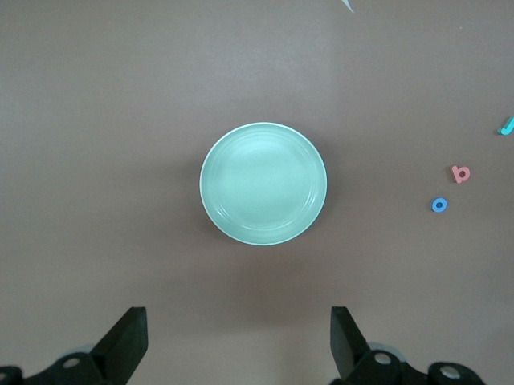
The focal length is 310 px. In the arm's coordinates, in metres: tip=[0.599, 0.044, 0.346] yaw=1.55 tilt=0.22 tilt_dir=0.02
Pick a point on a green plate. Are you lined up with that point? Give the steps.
Green plate: pixel (263, 176)
Spot straight below the gripper: (250, 168)
Offset right in the picture ≈ 0.020 m
Offset up in the picture ≈ -0.014 m
Picture right, in the arm's axes = (cos(yaw), sin(yaw)) = (cos(1.55), sin(1.55)) = (0.021, 1.000)
Picture up, in the arm's axes = (-sin(yaw), cos(yaw)) = (-1.000, 0.021)
Move = offset right × picture right + offset up × picture up = 0.020 × (0.021, 1.000) + (-0.014) × (-1.000, 0.021) = (0.014, 0.020) m
New position = tip + move = (0.599, 0.044) + (0.014, 0.020) = (0.613, 0.064) m
Distance to move = √(0.014² + 0.020²) = 0.024 m
Lined up (within 0.02 m)? 0.024 ≥ 0.02, so no
